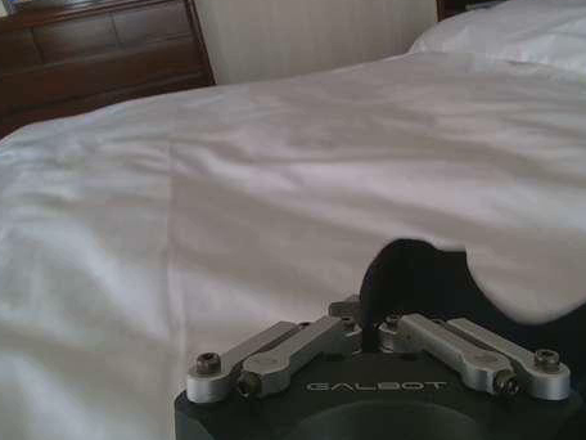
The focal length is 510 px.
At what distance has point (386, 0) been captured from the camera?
10.409ft

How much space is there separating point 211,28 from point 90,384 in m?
2.961

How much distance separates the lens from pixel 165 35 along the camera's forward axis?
2.532 metres

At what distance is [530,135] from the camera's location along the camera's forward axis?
0.549m

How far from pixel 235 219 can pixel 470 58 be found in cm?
82.7

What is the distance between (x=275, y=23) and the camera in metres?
3.085

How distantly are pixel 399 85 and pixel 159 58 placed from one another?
1.920 m

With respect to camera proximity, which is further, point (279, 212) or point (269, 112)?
point (269, 112)

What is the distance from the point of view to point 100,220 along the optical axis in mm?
594

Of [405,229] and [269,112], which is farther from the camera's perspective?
[269,112]

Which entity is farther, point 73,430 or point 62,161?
point 62,161

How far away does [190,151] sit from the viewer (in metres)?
0.767

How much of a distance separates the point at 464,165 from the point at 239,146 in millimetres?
349

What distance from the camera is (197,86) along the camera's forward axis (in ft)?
8.719

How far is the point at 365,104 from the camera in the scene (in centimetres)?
84.7

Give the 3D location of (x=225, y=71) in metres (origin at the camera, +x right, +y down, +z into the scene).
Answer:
(-0.415, -0.920, 3.128)

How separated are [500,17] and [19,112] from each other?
7.476 feet

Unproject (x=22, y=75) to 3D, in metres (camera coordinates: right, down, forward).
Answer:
(-1.277, -0.688, 2.458)

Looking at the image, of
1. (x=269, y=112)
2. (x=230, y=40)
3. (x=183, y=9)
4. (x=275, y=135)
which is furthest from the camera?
(x=230, y=40)

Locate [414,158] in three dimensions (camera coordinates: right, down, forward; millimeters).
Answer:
(134, -67, 547)

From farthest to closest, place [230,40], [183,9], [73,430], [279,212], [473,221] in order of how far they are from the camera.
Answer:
[230,40]
[183,9]
[279,212]
[473,221]
[73,430]

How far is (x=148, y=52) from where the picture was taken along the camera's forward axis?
2.545 metres

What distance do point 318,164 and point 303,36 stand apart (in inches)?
108.83
